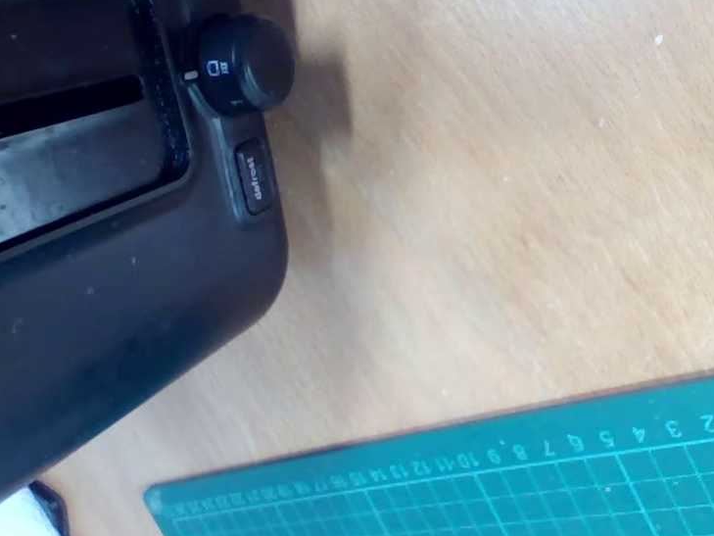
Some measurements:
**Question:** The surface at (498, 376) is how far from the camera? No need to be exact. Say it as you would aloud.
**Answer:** Thirty-three centimetres.

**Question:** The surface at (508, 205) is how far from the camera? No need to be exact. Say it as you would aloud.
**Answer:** Thirty centimetres.

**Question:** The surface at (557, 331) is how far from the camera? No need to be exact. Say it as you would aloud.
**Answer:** Thirty-one centimetres.

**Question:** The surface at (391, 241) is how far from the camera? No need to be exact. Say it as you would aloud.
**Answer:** Thirty-four centimetres.

